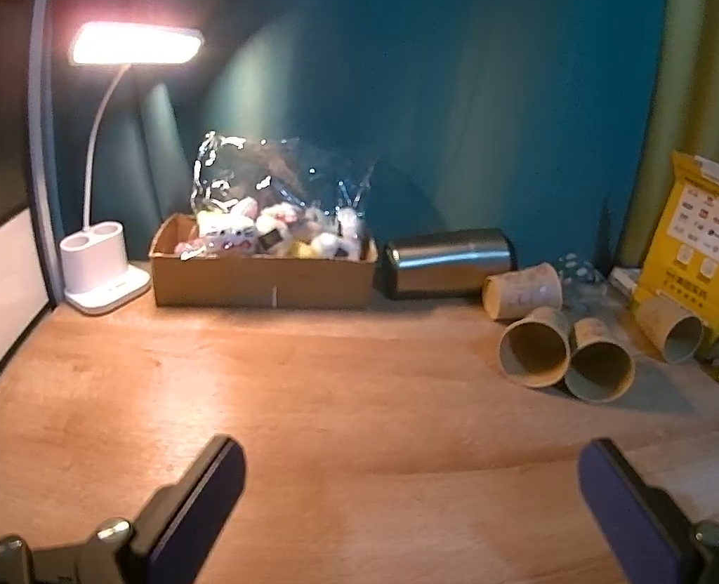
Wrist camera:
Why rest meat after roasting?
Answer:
Resting helps the meat hold on to its juices when it is cut.
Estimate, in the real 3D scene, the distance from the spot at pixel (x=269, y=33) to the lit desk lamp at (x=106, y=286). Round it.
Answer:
35 centimeters
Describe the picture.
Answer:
A wooden table in front of a teal curtain holds a white lamp, a box of small plush-looking items, a shiny metallic container and several cups, with two dark gripper fingers in the foreground.
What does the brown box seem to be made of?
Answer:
It seems to be made of cardboard.
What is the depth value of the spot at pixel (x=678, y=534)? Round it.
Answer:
6 centimeters
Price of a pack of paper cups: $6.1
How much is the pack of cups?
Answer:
$6.1
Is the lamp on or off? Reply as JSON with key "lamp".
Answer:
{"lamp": "on"}
